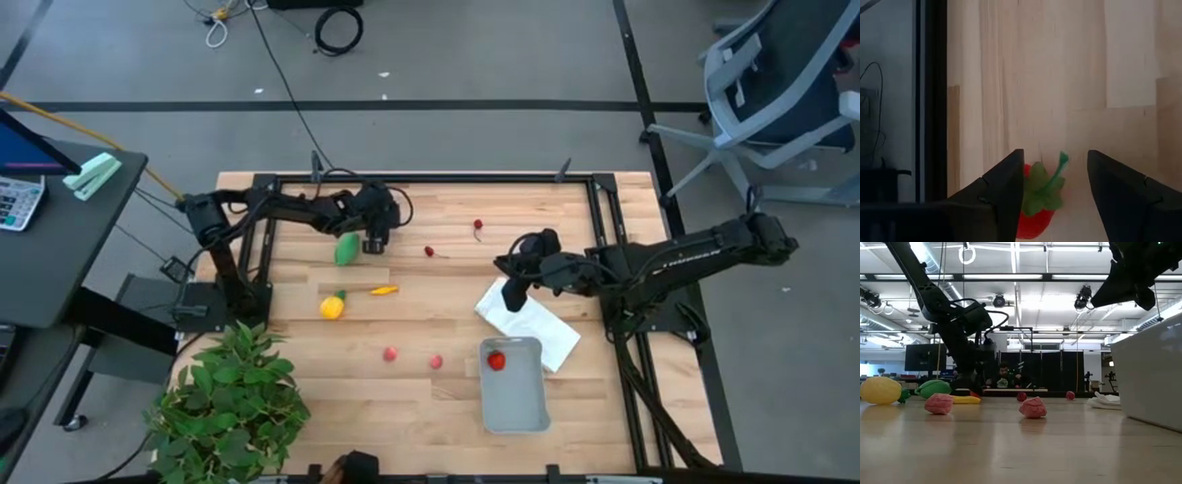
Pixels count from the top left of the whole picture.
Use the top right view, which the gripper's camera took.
Own-frame vertical TCP shift toward the green leafy stem located at (1040, 201) ... down
